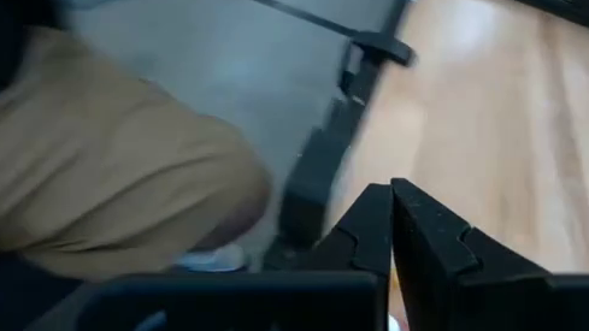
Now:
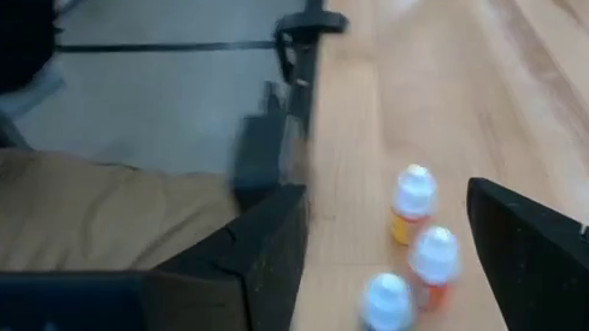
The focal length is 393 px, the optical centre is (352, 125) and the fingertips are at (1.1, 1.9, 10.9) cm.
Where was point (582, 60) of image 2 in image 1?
out of view
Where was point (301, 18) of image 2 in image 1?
[376, 39]
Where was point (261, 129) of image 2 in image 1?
[323, 146]
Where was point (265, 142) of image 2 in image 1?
[322, 163]
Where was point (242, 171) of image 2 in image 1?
[296, 181]
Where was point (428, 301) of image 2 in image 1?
out of view
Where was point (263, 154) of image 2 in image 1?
[317, 173]
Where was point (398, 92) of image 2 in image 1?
[435, 144]
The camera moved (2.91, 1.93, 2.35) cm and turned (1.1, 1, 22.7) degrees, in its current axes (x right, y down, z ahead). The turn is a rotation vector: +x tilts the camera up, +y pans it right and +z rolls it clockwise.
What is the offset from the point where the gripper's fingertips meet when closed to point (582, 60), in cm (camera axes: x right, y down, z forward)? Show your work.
Same point in image 1: out of view, so can't triangulate
Estimated depth ≈ 30.1 cm
Right of the camera = (x - centre x) · depth / focal length = (582 - 352) · 30.1 / 393 = 17.6 cm
Down from the camera = (y - centre y) · depth / focal length = (60 - 125) · 30.1 / 393 = -5.0 cm
From the fingertips = (right, down, depth) - fingertips = (17.6, -5.0, 30.1) - (1.1, 1.9, 10.9) = (16.5, -6.9, 19.2) cm
Would the fingertips close on that exact spot? no
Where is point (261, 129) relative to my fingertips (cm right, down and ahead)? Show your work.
Same point in image 1: (323, 146)
Lens distortion: small
Without the rotation = (323, 146) rotated by (-1.1, -1, -22.7) degrees = (328, 164)
Shift in x = 328 - 261 = 67 px
Pixels from centre = 328 - 352 = -24 px
Depth = (focal length · move right - pixels from centre · move ahead) / shift = (393 · 2.91 - (-24) · 2.35) / 67 = (1143.63 - (-56.4)) / 67 = 1200.03 / 67 = 17.9 cm
Right of the camera = (x - centre x) · depth / focal length = (261 - 352) · 17.9 / 393 = -4.1 cm
Down from the camera = (y - centre y) · depth / focal length = (129 - 125) · 17.9 / 393 = 0.2 cm
From the fingertips = (right, down, depth) - fingertips = (-4.1, 0.2, 17.9) - (1.1, 1.9, 10.9) = (-5.2, -1.7, 7.0) cm
Would the fingertips close on that exact spot? no
